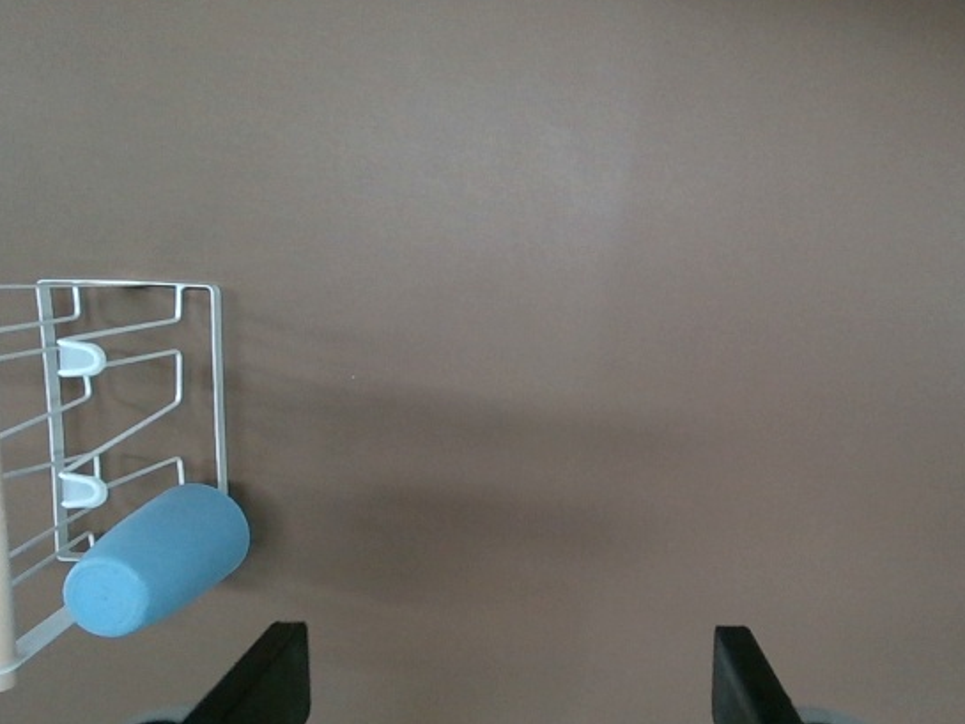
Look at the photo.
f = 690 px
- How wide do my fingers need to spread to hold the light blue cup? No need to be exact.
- 0.07 m.
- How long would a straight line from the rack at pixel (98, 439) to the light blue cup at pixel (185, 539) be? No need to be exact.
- 0.17 m.
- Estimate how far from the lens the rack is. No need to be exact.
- 0.55 m.
